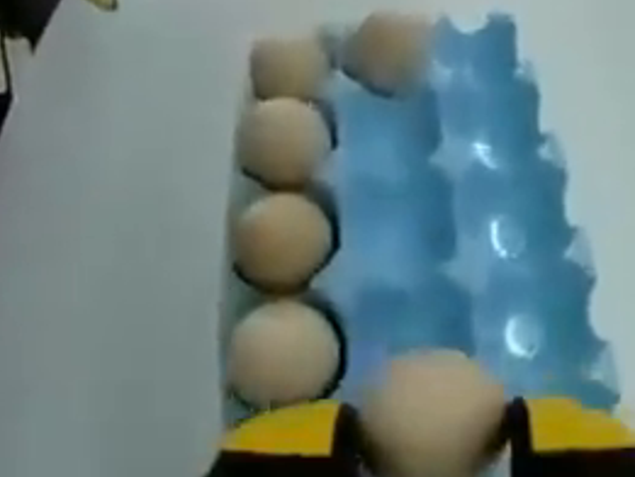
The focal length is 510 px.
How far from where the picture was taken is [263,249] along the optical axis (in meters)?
0.190

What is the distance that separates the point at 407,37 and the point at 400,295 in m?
0.119

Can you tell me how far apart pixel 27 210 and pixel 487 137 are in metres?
0.285

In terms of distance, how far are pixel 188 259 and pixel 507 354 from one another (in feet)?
0.526

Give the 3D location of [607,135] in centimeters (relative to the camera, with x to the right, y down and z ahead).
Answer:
(15.2, -5.2, 23.6)

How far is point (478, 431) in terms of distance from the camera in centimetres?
10.0

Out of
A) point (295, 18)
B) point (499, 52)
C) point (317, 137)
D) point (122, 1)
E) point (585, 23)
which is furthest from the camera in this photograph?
point (122, 1)

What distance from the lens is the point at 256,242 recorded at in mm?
191

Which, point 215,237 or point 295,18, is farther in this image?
point 295,18

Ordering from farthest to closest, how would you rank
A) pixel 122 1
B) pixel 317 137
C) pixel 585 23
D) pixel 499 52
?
pixel 122 1, pixel 585 23, pixel 499 52, pixel 317 137

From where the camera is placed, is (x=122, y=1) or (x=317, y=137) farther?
(x=122, y=1)

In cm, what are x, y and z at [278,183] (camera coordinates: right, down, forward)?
(-1.6, -2.2, 21.2)

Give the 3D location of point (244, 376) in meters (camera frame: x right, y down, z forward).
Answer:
(-0.027, 0.048, 0.175)

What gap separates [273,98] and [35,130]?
213 mm

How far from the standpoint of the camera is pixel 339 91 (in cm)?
23.3

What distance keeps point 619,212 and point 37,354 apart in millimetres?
318

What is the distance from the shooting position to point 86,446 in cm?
22.9

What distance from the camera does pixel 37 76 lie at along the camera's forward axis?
1.182 ft

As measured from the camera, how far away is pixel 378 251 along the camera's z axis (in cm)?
20.4

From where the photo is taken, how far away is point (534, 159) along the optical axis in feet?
0.668

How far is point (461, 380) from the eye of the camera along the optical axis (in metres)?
0.109

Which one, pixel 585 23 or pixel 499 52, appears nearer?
pixel 499 52

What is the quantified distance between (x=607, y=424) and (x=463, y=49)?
8.58 inches
